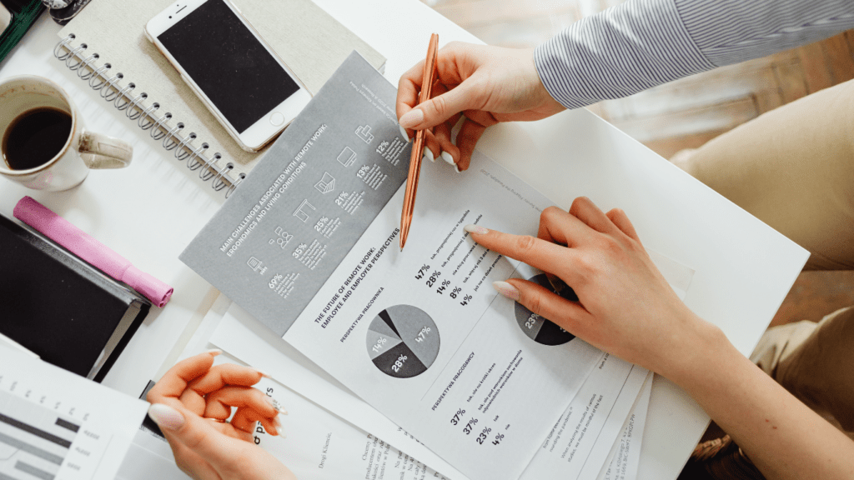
Distance, the gray infographic page at (306,198) to the pink highlighter at (91,249)?
16.1 cm
Of the spot at pixel (399,95) and the spot at pixel (848,220), which has the smaller depth?
the spot at pixel (399,95)
Please tell me the depth of the gray infographic page as seen from the camera.
41.5 cm
Give me the depth of the copper pen.
41.3 cm
What's the camera depth reading for the pink highlighter?
40.4 cm
Determine the distance from the spot at pixel (848,220) to the notebook spiral binding at (148,115).
61.2 cm
What's the range from the camera to the notebook spiral binding?
42.9 cm
So how far away from us is the spot at pixel (560,148) in this picture?
45.2 cm
